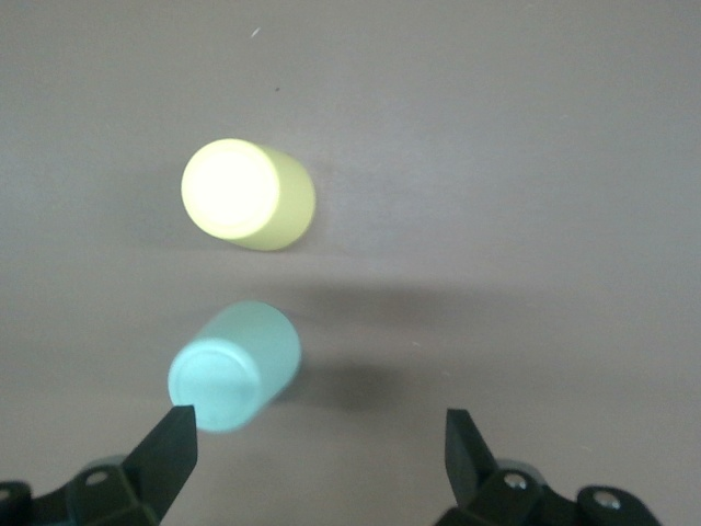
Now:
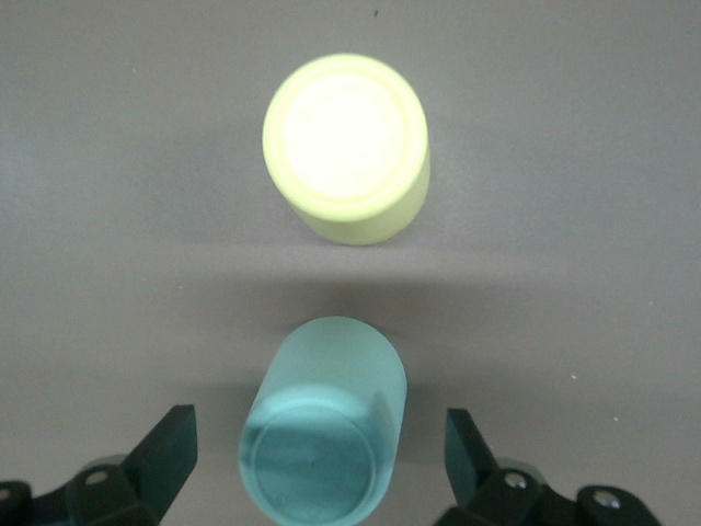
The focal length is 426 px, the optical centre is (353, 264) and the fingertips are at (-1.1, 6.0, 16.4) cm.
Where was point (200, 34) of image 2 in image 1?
[154, 102]
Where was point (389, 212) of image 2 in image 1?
[262, 233]
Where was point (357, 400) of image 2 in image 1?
[241, 350]
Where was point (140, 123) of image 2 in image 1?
[111, 162]
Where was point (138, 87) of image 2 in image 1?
[110, 137]
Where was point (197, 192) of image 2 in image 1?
[153, 211]
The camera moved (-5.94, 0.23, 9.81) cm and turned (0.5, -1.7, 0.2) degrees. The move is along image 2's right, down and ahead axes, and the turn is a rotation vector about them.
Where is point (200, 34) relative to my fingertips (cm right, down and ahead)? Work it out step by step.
In image 1: (154, 102)
Lens distortion: small
Without the rotation = (154, 102) rotated by (-0.5, 1.7, -0.2) degrees = (169, 109)
Disparity in y = 109 - 34 = 75 px
Pixels from centre = 109 - 264 = -155 px
Depth = (focal length · move down - pixels from centre · move ahead) / disparity = (426 · 0.23 - (-155) · 9.81) / 75 = (97.98 - (-1520.55)) / 75 = 1618.53 / 75 = 21.6 cm
Right of the camera = (x - centre x) · depth / focal length = (200 - 353) · 21.6 / 426 = -7.8 cm
Down from the camera = (y - centre y) · depth / focal length = (34 - 264) · 21.6 / 426 = -11.7 cm
From the fingertips = (right, down, depth) - fingertips = (-7.8, -11.7, 21.6) - (-1.1, 6.0, 16.4) = (-6.7, -17.7, 5.2) cm
If I closed now, would that point be between the fingertips? no
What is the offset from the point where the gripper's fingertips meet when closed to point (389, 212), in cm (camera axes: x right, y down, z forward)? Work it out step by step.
In image 1: (262, 233)
Lens distortion: small
Without the rotation = (262, 233) rotated by (-0.5, 1.7, -0.2) degrees = (275, 237)
Disparity in x = 275 - 389 = -114 px
Pixels from centre = 275 - 353 = -78 px
Depth = (focal length · move right - pixels from centre · move ahead) / disparity = (426 · (-5.94) - (-78) · 9.81) / (-114) = (-2530.44 - (-765.18)) / (-114) = -1765.26 / (-114) = 15.5 cm
Right of the camera = (x - centre x) · depth / focal length = (389 - 353) · 15.5 / 426 = 1.3 cm
Down from the camera = (y - centre y) · depth / focal length = (212 - 264) · 15.5 / 426 = -1.9 cm
From the fingertips = (right, down, depth) - fingertips = (1.3, -1.9, 15.5) - (-1.1, 6.0, 16.4) = (2.4, -7.9, -0.9) cm
If I closed now, would that point be between the fingertips? no
